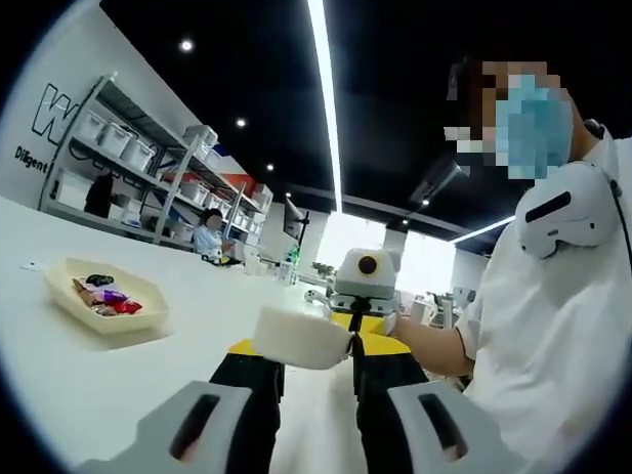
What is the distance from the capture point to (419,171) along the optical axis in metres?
3.392

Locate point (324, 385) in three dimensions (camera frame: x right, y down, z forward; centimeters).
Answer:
(1.1, 19.4, 23.5)

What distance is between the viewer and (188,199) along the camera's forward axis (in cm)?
240.1

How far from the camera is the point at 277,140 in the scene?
353.9 centimetres

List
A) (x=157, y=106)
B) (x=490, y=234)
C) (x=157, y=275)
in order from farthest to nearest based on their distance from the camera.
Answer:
1. (x=490, y=234)
2. (x=157, y=106)
3. (x=157, y=275)

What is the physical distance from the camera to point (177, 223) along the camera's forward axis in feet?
8.247

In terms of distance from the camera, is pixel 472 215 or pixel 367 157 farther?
pixel 472 215

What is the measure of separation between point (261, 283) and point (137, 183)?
7.427 feet

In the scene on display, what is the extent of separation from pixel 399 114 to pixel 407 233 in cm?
429.1

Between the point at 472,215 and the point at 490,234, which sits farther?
the point at 490,234

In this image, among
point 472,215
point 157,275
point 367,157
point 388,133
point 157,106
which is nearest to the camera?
point 157,275

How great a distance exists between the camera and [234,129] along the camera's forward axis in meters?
3.323

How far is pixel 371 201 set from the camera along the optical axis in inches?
203.72

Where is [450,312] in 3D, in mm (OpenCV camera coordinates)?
(1359, 763, 1788)

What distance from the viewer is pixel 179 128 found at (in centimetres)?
236.0

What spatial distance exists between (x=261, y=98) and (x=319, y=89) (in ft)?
2.803

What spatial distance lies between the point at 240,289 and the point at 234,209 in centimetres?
312.3

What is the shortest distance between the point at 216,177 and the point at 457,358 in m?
3.393

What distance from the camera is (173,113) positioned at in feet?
7.041

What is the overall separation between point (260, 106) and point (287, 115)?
0.419m

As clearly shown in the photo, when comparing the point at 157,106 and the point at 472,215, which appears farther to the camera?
the point at 472,215

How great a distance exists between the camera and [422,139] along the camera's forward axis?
2.598 m

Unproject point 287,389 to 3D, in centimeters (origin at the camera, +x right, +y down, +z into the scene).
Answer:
(-3.4, 17.6, 20.4)
